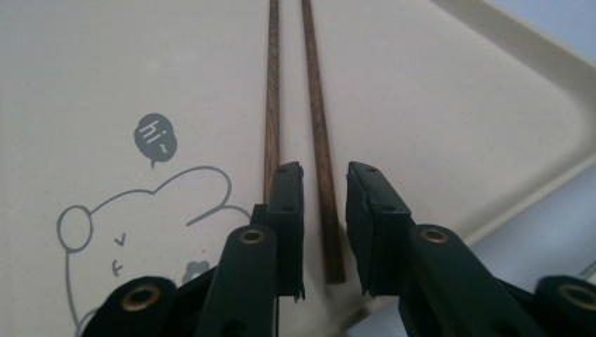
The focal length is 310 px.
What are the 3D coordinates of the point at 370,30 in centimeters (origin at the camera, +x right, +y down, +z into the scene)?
(4.2, -7.9, 17.3)

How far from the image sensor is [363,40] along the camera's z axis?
17.0 centimetres

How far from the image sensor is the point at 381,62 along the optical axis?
16.0 centimetres

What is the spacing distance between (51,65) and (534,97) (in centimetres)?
26.2

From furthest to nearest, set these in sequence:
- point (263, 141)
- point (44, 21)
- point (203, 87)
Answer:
point (44, 21) → point (203, 87) → point (263, 141)

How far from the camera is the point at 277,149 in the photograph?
137 mm

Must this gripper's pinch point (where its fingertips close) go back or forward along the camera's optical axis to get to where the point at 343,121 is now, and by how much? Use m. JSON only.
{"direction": "forward", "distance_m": 0.030}

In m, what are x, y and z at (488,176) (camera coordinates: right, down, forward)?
(0.078, 0.003, 0.123)

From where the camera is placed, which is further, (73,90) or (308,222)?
(73,90)

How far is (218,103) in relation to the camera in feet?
0.51

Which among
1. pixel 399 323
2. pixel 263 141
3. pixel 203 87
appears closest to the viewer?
pixel 399 323

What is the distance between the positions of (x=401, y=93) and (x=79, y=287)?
15.9cm

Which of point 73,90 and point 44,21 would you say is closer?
point 73,90

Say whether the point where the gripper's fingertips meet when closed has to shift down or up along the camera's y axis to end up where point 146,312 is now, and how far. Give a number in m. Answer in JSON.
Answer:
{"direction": "down", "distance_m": 0.016}

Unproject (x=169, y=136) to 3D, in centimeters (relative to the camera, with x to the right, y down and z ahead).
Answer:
(-6.1, -1.6, 14.6)

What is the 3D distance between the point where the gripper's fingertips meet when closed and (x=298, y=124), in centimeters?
4.4

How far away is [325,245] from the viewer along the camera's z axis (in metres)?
0.10

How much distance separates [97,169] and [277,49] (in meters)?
0.11

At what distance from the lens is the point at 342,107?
5.76 inches

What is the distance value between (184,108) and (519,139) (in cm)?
15.5

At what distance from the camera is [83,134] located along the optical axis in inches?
5.97

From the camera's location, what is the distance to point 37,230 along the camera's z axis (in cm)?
12.7

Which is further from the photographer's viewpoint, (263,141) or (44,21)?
(44,21)

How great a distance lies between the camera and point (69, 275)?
116 millimetres

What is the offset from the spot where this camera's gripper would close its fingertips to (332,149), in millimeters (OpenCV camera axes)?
(7, -17, 23)

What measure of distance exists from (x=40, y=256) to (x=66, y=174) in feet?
0.12
